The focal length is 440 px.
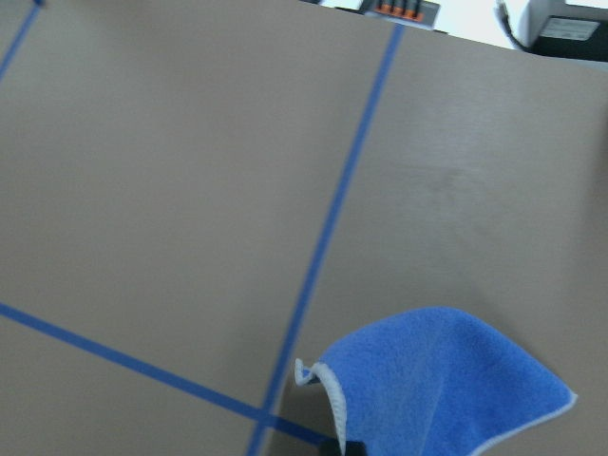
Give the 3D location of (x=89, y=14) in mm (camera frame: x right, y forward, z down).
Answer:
(-242, 492, -238)

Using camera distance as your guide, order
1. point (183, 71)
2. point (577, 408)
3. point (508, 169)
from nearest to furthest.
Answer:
1. point (577, 408)
2. point (508, 169)
3. point (183, 71)

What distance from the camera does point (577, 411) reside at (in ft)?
1.13

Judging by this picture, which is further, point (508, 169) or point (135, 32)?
point (135, 32)

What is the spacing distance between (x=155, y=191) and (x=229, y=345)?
0.17m

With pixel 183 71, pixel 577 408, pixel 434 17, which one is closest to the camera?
pixel 577 408

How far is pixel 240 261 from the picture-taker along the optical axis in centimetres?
40.3

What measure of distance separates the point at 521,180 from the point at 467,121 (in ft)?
0.24

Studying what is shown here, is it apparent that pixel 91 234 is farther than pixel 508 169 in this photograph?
Yes

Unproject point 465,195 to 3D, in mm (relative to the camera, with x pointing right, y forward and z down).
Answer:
(145, 397, -28)

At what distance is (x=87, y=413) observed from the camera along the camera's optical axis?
383mm

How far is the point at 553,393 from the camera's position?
12.20 inches

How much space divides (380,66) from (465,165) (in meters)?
0.13

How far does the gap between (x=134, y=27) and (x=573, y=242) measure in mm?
490

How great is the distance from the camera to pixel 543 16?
49.2 centimetres

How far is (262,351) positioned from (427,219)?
187 millimetres

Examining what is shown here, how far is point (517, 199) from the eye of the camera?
39.1 cm

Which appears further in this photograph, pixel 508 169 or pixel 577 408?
pixel 508 169

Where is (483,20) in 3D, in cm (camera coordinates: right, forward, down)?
(22.6, 55.8, -26.3)

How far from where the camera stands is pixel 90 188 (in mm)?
437

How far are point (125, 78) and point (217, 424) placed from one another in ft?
1.17

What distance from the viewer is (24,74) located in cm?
48.1

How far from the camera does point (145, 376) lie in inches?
15.17
